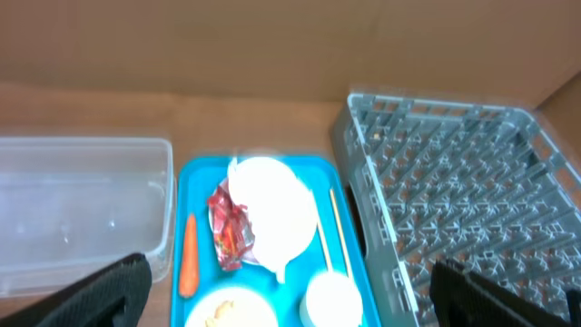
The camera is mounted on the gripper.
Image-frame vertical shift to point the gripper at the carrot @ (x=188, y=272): down
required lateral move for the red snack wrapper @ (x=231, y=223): left
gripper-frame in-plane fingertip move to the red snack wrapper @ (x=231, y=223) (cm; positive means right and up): -9.7, -22.3
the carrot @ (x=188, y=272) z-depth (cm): 42.1
